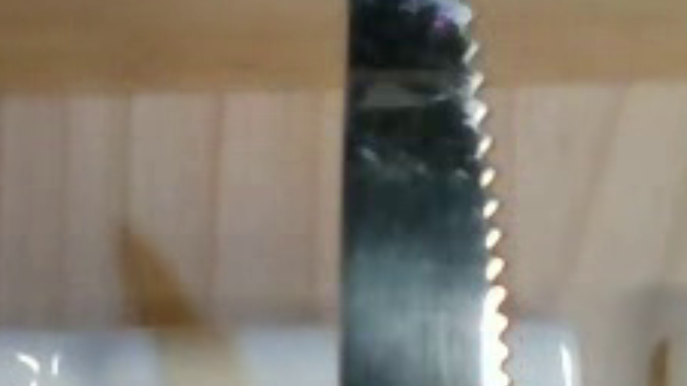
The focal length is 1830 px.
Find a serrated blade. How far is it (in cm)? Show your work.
Position in the image: (424, 332)
Opposite edges: (344, 237), (496, 236)
Apparent size = sqrt((496 - 344)^2 + (237 - 236)^2) = 152 px
Actual size ≈ 1.3 cm
Distance from the camera = focal length * actual size / apparent size = 1830 * 1.3 / 152 = 15.7 cm
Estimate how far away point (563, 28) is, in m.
0.300
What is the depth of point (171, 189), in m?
0.329
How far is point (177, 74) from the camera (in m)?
0.325
